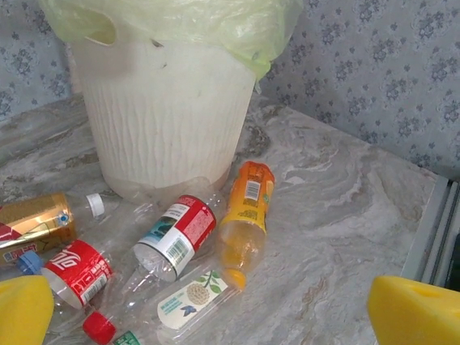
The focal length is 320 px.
[request] If I want to set a napkin beside the orange bottle @ 246,206 on the side away from the red-and-white labelled bottle @ 176,232, which side of the orange bottle @ 246,206 is that in the image, right or left?
[reply] right
[request] Shove the orange bottle @ 246,206 away from the red-and-white labelled bottle @ 176,232: does it go left or right in this picture?
[reply] right
